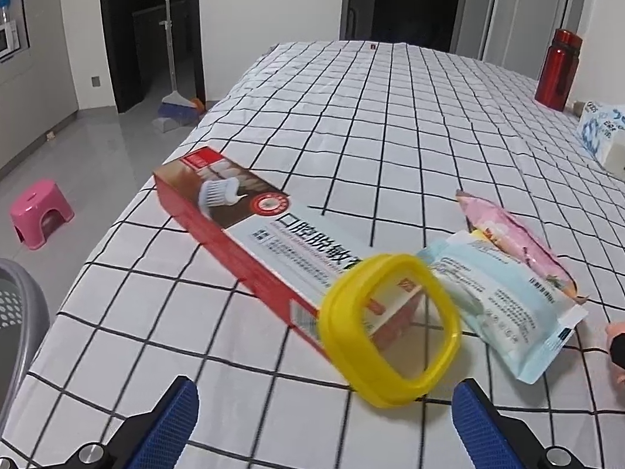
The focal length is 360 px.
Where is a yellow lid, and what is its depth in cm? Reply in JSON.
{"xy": [356, 325], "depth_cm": 15.1}
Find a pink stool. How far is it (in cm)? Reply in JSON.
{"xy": [40, 203], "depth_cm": 119.9}
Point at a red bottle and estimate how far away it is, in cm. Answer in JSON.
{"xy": [561, 63], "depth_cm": 51.5}
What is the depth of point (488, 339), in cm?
19.2
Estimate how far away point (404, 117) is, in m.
0.419
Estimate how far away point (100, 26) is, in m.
1.714
